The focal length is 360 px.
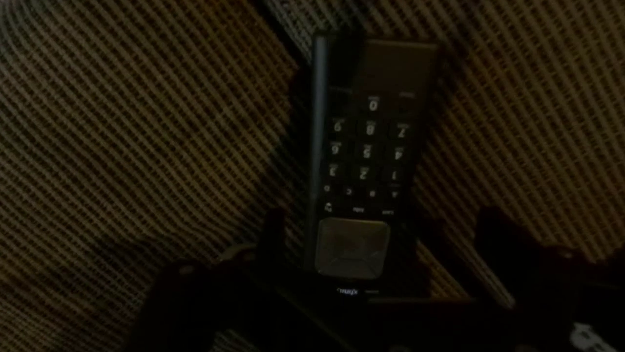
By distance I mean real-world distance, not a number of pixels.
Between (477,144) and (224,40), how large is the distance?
12.9cm

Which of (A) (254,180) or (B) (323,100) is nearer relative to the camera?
(B) (323,100)

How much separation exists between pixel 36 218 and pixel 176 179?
0.07 metres

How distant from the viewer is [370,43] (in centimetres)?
13.8

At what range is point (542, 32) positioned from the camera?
0.521 feet

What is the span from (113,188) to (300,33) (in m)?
0.12

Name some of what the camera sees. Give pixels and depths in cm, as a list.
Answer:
- remote control [364,158]: 15.5 cm

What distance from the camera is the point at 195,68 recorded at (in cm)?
16.3

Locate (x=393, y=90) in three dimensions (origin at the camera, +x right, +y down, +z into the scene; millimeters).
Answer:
(32, -35, 144)

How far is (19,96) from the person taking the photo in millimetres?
164

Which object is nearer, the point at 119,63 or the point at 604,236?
the point at 119,63

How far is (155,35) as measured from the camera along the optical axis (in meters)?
0.16

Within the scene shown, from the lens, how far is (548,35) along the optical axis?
159 millimetres

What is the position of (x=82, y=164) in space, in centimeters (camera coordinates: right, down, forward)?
(-11.1, -0.7, 17.2)

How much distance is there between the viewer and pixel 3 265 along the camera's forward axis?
184 millimetres

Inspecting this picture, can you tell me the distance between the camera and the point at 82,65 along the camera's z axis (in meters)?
0.16

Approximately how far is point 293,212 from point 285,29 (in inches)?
3.48
